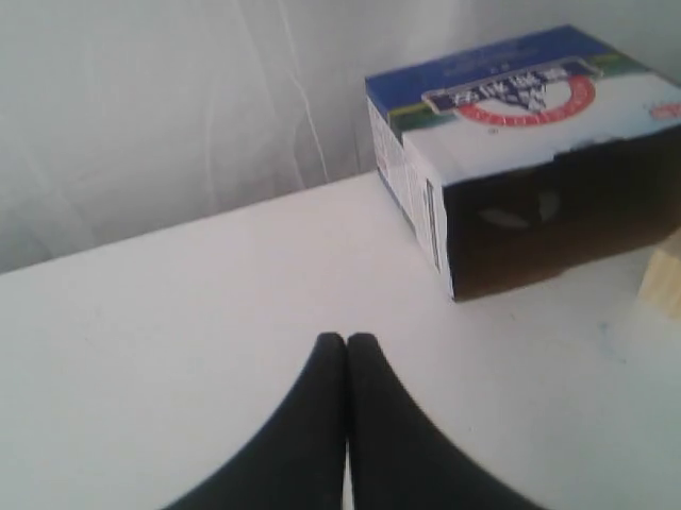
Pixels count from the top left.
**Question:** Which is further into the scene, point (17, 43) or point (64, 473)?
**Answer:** Point (17, 43) is the more distant one.

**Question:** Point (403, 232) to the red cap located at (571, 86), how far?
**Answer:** No red cap in view, so I can't say.

